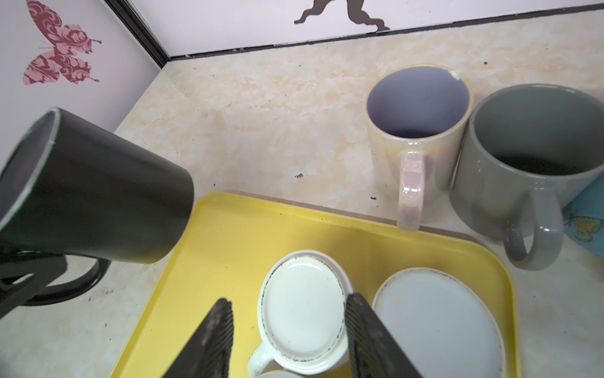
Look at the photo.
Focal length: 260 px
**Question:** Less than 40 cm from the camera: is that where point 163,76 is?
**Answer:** No.

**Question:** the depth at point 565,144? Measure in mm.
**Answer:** That's 213 mm.

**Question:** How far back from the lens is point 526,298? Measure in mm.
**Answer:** Close to 240 mm.

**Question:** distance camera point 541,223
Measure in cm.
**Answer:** Approximately 17.5 cm.

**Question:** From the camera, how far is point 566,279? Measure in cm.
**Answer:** 23.8 cm, roughly.

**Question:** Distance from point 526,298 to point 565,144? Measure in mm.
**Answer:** Roughly 124 mm.

